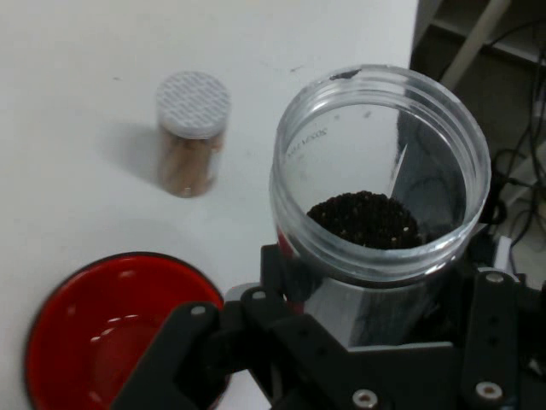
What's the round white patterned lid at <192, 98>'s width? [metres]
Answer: Around 0.061 m, I'd say.
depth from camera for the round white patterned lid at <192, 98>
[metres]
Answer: Its depth is about 0.442 m.
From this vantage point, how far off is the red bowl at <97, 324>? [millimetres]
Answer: About 432 mm from the camera.
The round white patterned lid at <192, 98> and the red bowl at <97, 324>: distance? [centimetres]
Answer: roughly 20.5 cm
